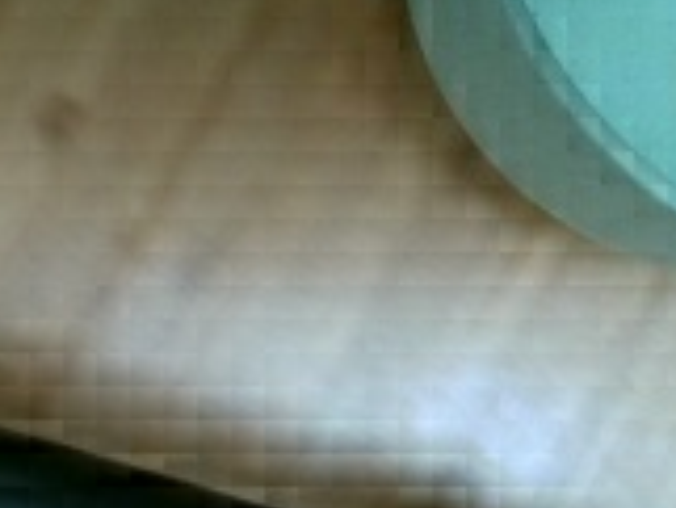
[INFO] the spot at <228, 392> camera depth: 236mm.
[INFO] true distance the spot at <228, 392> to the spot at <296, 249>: 29mm.
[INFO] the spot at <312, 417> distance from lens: 237mm.
